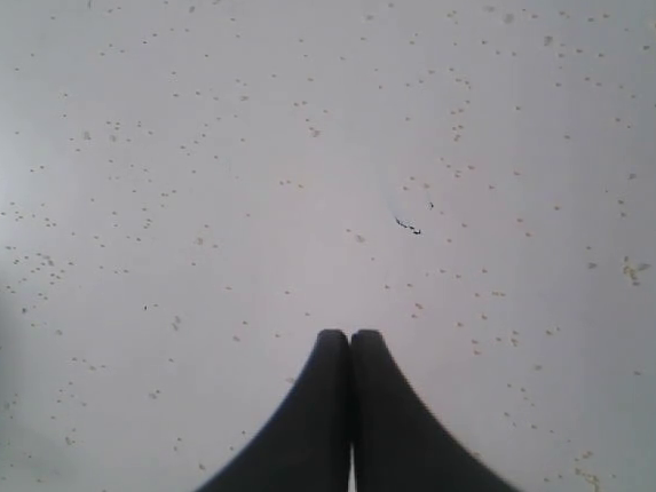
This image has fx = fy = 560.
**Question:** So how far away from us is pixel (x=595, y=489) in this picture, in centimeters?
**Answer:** 26.0

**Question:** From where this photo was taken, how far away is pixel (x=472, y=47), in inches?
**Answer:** 11.3

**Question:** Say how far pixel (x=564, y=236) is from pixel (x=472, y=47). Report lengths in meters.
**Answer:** 0.107

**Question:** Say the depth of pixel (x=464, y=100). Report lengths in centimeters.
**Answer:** 28.8

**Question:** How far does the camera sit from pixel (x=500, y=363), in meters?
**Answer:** 0.276

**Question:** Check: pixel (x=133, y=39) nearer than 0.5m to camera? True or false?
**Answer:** true

